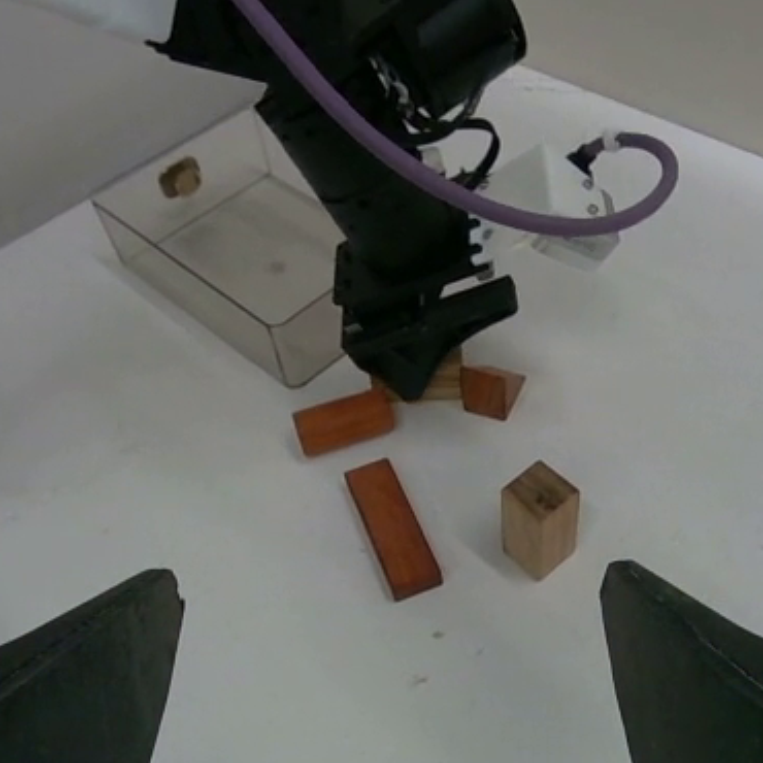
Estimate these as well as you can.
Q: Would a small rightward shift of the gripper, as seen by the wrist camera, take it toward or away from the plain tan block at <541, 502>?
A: Toward
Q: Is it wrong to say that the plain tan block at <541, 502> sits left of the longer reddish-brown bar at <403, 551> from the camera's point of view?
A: Yes
